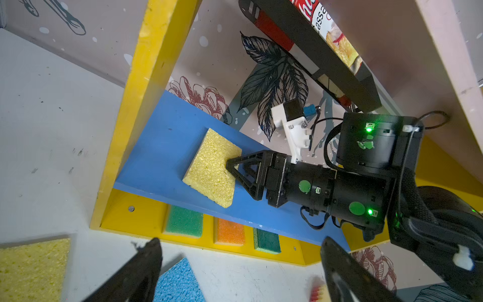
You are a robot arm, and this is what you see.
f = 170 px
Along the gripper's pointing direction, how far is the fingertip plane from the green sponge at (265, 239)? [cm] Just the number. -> 21.4
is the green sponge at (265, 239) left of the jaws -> Nope.
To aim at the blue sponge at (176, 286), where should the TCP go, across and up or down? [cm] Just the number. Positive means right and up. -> [-10.0, -22.1]
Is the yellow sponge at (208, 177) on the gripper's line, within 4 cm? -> Nope.
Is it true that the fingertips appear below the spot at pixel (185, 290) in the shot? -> Nope.
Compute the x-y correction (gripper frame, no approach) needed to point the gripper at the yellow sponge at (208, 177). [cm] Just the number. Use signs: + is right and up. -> [-4.4, -6.2]
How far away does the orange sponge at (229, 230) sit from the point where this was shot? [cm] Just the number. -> 36.5
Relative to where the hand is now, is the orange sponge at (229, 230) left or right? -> left
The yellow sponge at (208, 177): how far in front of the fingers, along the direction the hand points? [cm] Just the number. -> 14.5
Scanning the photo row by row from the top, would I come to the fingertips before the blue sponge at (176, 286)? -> Yep.
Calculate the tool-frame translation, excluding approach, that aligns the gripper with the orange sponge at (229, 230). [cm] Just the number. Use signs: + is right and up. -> [-2.2, -22.5]
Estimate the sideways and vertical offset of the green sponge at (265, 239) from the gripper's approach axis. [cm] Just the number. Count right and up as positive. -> [6.5, -28.5]
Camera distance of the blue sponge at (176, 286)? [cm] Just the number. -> 27.2
